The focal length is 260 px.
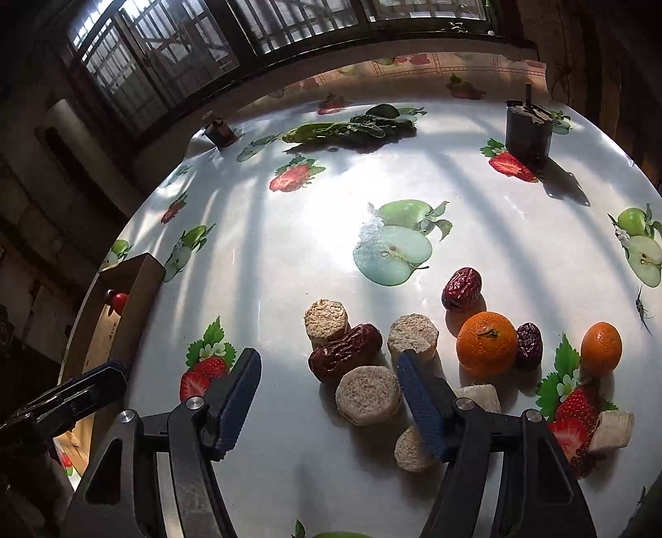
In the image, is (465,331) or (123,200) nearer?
(465,331)

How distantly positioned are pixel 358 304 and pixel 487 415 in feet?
0.378

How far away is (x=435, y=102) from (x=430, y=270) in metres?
0.351

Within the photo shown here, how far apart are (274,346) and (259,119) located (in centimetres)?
56.8

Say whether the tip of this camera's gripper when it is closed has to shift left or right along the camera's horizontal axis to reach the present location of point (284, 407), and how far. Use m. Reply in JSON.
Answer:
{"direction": "left", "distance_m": 0.028}

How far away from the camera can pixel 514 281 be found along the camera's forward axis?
0.452 feet

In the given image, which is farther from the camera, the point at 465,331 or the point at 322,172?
the point at 322,172

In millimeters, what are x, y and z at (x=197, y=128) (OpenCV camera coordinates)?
(-754, -917, 1130)

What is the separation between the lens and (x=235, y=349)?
182 mm

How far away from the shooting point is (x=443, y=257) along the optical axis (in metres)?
0.167

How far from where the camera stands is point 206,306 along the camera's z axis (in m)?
0.219

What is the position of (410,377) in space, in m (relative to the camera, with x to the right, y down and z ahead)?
(0.034, 0.037, 0.095)

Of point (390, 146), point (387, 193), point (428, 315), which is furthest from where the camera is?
point (390, 146)

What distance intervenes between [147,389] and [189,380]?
0.067 m

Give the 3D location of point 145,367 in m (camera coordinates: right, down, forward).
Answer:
(-0.192, 0.086, 0.207)

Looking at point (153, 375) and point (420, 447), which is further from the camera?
point (153, 375)

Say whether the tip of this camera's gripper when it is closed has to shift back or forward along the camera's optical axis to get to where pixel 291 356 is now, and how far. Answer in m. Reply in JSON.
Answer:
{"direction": "forward", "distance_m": 0.036}

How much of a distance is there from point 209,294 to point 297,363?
0.399 feet

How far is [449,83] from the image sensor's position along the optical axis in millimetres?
324

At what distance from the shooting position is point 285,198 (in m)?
0.268

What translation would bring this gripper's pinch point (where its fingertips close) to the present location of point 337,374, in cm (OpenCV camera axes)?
(0.4, 1.1, 0.0)

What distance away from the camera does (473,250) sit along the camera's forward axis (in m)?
0.161

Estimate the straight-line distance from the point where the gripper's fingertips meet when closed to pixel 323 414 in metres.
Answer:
0.041

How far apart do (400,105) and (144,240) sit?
51.7cm

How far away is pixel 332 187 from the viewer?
9.92 inches

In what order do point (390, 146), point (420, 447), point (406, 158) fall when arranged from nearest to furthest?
point (420, 447) < point (406, 158) < point (390, 146)

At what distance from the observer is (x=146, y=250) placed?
0.352 metres
